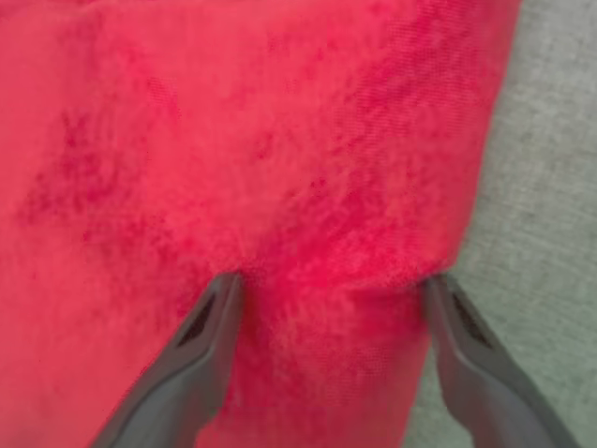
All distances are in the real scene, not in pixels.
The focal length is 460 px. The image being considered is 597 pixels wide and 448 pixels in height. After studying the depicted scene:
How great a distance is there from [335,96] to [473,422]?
7.2 centimetres

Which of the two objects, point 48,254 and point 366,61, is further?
point 48,254

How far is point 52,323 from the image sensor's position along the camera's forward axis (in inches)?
4.82

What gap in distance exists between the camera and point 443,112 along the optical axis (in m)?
0.104

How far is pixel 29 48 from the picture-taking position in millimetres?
128

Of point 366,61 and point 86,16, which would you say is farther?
point 86,16

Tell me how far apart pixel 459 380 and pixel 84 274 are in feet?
0.312

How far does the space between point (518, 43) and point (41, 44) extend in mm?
119

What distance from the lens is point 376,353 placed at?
0.109 meters

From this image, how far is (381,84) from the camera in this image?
102 mm

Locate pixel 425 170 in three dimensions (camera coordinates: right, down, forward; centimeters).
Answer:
(2.9, -1.2, 10.5)

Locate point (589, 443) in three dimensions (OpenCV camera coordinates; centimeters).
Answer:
(6.7, 5.1, 9.8)

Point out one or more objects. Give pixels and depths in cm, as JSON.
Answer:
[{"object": "garment", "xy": [101, 160], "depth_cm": 12.3}]

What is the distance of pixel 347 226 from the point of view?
109mm

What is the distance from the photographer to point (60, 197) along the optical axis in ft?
0.405

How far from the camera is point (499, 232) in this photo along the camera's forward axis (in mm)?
104

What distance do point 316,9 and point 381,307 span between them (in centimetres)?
7.0

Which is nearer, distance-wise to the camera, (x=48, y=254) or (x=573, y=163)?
(x=573, y=163)
